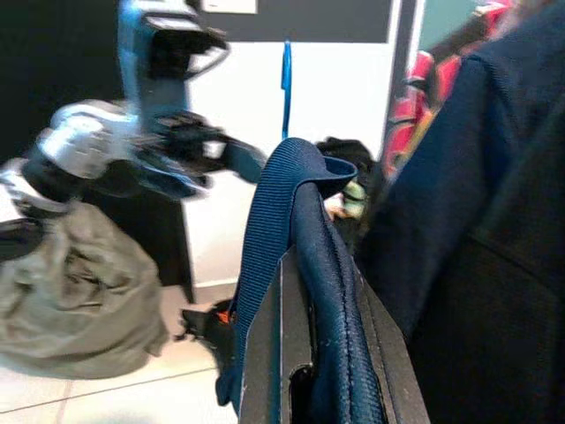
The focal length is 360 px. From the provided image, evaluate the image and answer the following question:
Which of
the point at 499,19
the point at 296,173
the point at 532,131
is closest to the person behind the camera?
the point at 296,173

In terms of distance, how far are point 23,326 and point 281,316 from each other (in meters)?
1.204

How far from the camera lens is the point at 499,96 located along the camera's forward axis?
0.598 ft

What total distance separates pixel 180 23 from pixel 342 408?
277mm

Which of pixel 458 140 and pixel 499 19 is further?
pixel 499 19

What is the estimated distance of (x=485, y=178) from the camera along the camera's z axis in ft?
0.645

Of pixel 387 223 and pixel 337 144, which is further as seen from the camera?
pixel 337 144

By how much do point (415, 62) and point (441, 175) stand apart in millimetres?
115

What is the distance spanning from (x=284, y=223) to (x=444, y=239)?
13.0 centimetres

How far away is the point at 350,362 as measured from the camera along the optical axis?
0.062 m

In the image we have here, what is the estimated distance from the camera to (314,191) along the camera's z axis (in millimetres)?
113

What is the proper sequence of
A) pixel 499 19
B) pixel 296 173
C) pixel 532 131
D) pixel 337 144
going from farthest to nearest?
1. pixel 337 144
2. pixel 499 19
3. pixel 532 131
4. pixel 296 173

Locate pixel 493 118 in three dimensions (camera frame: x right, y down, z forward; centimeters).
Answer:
(11.2, -4.4, 18.7)

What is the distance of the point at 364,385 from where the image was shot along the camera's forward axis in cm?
6.0

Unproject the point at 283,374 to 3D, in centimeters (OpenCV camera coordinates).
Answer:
(0.1, 3.0, 6.3)

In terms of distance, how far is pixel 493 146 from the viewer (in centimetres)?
19.0

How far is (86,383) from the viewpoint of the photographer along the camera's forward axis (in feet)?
3.320

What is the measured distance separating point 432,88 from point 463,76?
0.268 feet

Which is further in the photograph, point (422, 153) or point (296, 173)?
point (422, 153)

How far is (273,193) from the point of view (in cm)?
12.7

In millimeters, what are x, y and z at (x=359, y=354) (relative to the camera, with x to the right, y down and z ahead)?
(14, 27, 63)

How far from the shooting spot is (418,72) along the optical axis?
271 millimetres

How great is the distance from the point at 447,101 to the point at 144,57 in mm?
208
